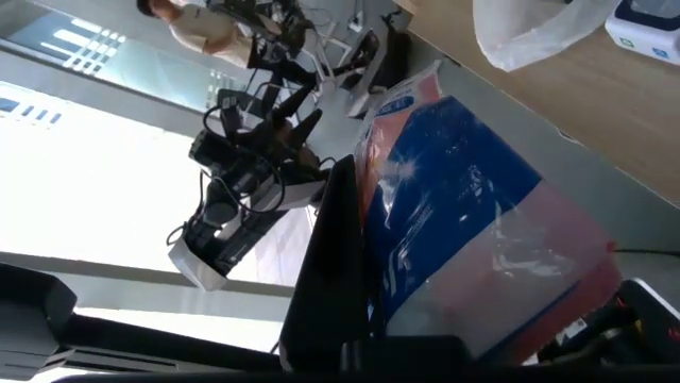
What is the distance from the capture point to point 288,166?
557mm

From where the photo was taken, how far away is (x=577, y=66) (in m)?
0.499

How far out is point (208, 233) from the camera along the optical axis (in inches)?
22.31

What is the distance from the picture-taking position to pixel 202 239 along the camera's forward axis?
0.571m

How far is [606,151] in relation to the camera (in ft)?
1.425

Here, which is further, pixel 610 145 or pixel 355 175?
pixel 610 145

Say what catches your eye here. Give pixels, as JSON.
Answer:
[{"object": "pouch", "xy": [466, 213]}]

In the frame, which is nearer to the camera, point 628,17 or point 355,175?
point 355,175

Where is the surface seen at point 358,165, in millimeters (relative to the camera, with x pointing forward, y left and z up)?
(114, -6, 8)

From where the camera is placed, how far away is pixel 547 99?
1.719 ft

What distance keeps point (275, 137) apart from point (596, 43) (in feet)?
1.601

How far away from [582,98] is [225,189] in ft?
1.755

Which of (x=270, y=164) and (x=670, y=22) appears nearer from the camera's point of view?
(x=670, y=22)

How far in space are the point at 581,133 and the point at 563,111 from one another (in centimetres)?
4.8

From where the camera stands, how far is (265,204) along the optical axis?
0.550 meters

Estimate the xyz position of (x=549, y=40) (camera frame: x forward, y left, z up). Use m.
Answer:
(0.492, -0.303, 0.214)

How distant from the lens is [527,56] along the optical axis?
52.1cm

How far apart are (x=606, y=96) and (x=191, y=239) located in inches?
25.37
